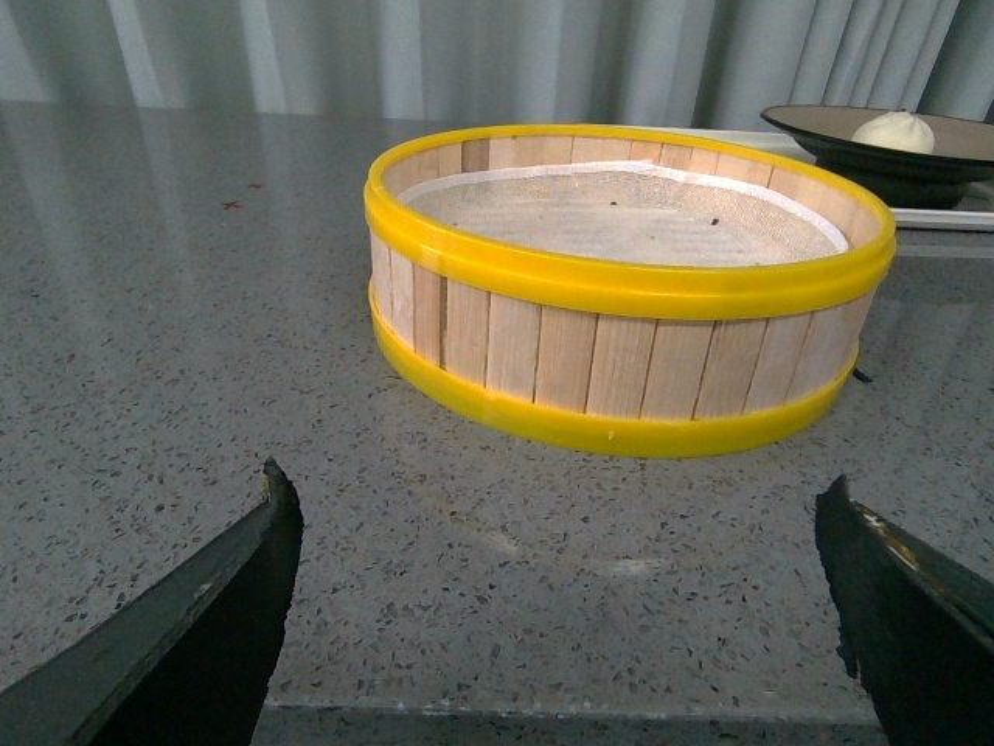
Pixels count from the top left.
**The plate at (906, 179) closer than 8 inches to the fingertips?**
no

